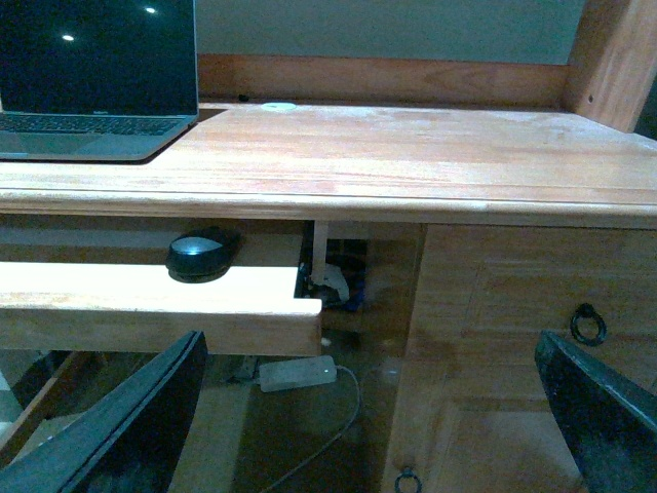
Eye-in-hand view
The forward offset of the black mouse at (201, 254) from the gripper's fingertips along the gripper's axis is 21 cm.
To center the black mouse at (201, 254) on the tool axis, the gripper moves 11 cm to the left and 10 cm down.
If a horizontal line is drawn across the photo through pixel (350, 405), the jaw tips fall above it.
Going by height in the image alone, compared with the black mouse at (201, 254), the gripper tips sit lower.
